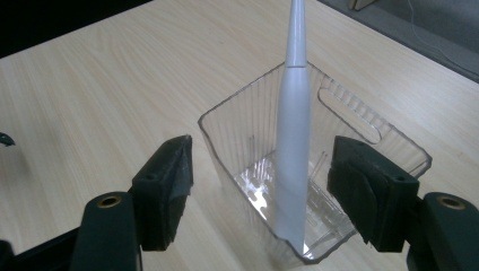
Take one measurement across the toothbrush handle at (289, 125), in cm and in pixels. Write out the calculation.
True size ≈ 2.1 cm
Endpoints: (277, 125), (308, 127)
Apparent size = √((308 - 277)² + (127 - 125)²) = 31 px
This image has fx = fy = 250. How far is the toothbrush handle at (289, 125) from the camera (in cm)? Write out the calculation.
Depth = focal length × true size / apparent size = 250 × 2.1 / 31 = 16.9 cm
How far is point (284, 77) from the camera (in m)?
0.168
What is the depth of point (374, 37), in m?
0.376
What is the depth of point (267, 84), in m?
0.181
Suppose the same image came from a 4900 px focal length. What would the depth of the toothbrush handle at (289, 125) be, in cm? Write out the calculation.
Depth = focal length × true size / apparent size = 4900 × 2.1 / 31 = 331.9 cm
